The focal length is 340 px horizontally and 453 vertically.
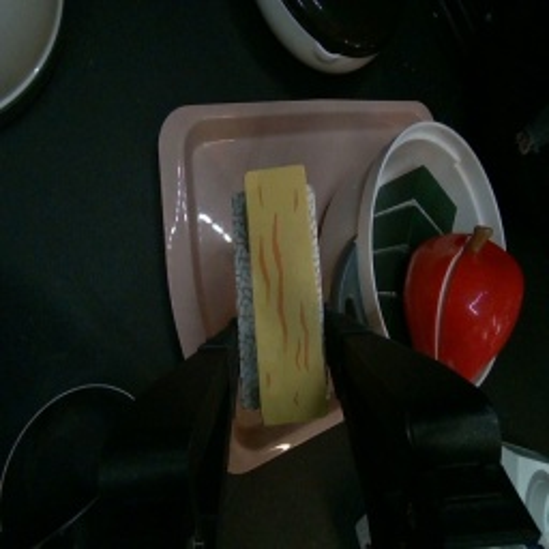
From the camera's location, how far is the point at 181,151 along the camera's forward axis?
0.187m

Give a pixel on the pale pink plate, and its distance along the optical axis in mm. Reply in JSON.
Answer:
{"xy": [204, 151], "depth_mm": 204}

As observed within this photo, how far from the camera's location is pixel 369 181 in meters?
0.190

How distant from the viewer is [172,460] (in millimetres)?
70

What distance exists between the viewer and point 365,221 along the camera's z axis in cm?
17.9

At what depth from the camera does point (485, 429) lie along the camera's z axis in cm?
7.2

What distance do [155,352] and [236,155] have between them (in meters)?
0.103

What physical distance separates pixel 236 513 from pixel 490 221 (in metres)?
0.216

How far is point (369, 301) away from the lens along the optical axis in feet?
0.552

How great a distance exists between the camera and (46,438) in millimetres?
151

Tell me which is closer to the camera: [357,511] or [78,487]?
[78,487]

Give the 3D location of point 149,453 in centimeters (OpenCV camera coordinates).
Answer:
(-2.6, 2.8, 7.0)

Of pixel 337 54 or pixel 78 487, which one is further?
pixel 337 54

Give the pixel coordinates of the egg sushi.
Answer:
(282,290)

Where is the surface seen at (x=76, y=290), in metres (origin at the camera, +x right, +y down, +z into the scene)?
(-0.099, 0.005, 0.165)

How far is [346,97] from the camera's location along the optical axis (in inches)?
10.51

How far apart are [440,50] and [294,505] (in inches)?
13.03

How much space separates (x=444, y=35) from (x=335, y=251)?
25.4 centimetres

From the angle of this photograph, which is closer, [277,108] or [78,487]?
[78,487]
